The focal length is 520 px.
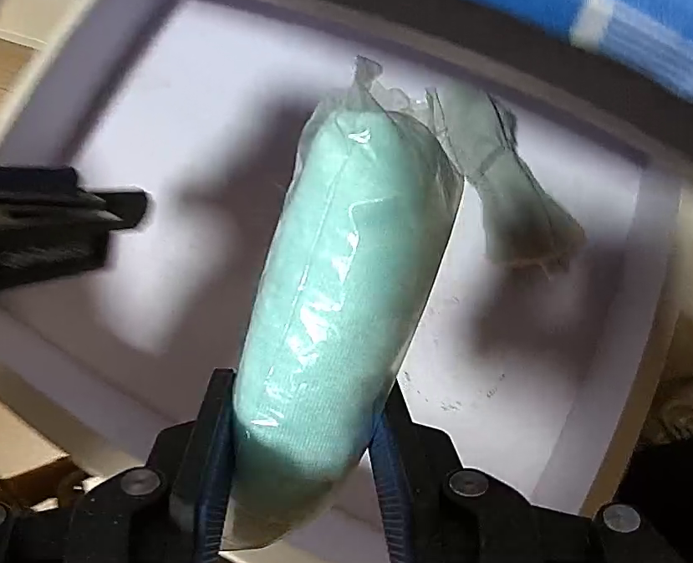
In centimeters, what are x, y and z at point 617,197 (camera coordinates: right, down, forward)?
(19.9, -5.7, 33.7)

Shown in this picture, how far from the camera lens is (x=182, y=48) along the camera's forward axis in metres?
0.368

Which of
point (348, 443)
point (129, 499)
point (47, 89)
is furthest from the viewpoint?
point (47, 89)

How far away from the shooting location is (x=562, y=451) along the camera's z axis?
299 millimetres

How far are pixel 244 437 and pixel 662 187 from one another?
0.333m

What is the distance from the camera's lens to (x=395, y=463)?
8.7 cm

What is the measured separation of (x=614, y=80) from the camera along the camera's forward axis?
0.254m

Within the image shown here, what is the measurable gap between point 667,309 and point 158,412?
12.82 inches

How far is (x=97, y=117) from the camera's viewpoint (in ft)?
1.179

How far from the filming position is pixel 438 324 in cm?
32.4

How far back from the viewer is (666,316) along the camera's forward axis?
10.39 inches

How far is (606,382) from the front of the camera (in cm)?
29.0

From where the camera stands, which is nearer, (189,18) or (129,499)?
(129,499)

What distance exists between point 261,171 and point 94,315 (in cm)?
15.6

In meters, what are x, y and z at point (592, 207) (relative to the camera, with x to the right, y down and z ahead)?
(0.176, -0.050, 0.336)

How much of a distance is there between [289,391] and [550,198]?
295 millimetres

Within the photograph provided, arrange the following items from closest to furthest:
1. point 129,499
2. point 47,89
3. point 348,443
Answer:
point 129,499, point 348,443, point 47,89

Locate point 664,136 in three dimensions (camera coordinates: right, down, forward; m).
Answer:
(0.186, -0.079, 0.248)

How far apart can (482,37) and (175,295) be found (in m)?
0.252

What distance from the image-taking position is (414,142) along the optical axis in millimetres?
88

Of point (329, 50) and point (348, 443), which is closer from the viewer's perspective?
point (348, 443)

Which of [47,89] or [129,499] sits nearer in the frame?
[129,499]

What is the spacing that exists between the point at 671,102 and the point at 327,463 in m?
0.288
